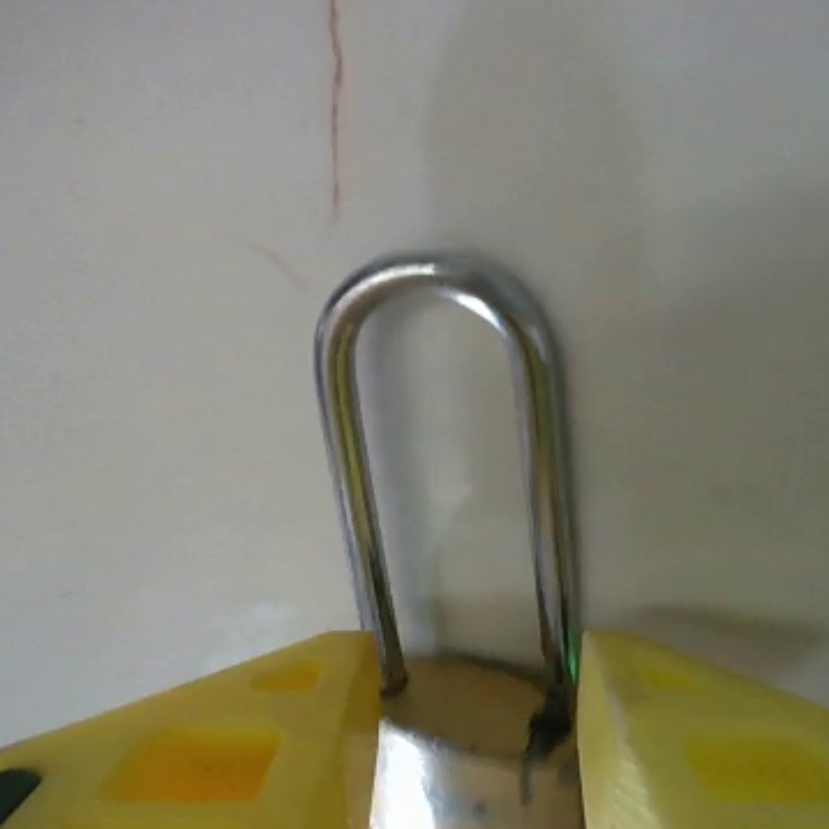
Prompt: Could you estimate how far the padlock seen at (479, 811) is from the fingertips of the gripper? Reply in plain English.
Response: Roughly 2.2 cm.

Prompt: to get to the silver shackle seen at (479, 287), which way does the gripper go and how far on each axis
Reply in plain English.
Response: It needs 0.0 cm to the left, 3.8 cm up and 1.3 cm forward.

